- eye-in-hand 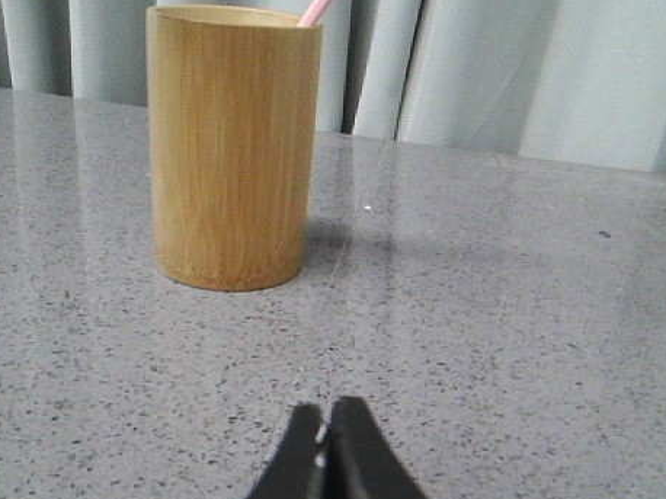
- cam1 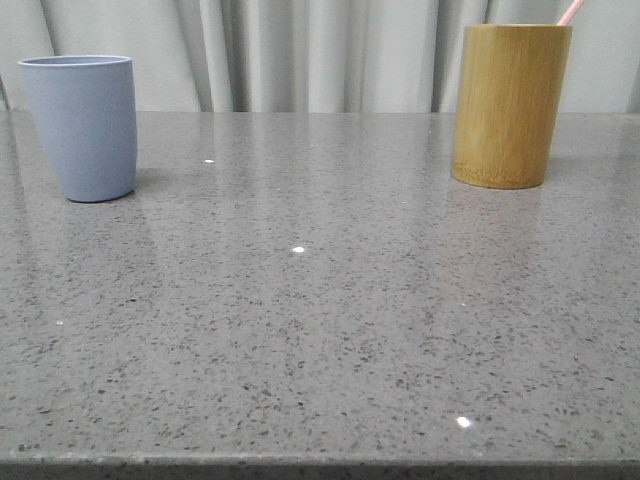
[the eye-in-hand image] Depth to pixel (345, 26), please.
I'd say 657 mm.
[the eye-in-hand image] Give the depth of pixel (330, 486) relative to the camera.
88 mm from the camera.
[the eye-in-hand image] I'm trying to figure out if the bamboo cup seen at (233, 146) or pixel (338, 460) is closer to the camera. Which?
The nearer one is pixel (338, 460).
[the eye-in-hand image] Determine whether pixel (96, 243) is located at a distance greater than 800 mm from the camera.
no
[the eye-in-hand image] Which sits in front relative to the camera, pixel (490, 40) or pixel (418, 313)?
Looks like pixel (418, 313).
